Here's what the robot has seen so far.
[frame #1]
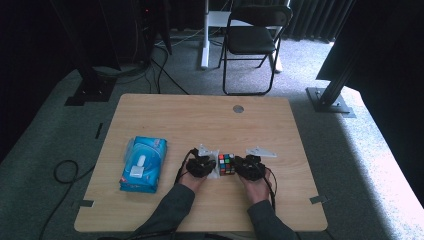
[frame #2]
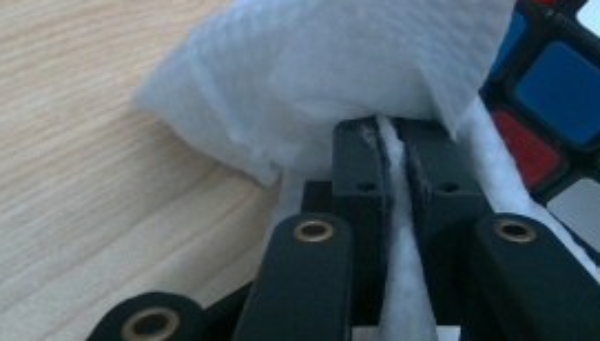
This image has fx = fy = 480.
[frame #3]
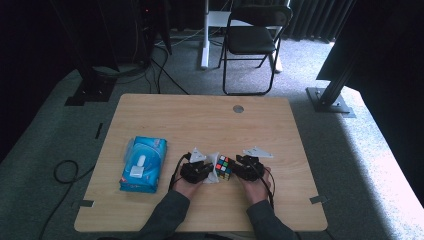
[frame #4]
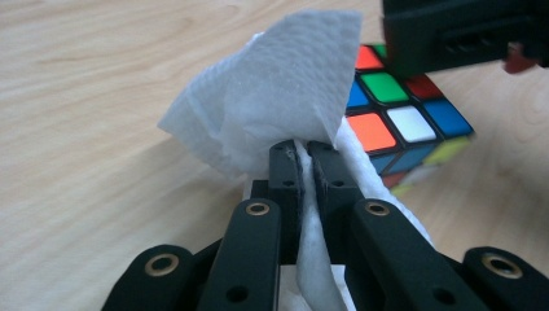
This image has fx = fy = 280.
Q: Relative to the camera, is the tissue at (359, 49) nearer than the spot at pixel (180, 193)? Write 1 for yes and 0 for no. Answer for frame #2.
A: 1
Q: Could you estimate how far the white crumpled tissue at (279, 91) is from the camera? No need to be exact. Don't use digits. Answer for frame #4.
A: eighty-two millimetres
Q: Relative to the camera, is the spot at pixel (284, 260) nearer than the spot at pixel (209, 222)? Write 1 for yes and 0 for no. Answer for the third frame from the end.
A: 1
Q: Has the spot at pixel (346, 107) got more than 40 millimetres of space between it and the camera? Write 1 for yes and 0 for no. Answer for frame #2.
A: 1
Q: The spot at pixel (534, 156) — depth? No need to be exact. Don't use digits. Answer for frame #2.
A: seventy-nine millimetres
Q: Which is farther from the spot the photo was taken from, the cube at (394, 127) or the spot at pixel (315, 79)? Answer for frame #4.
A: the cube at (394, 127)
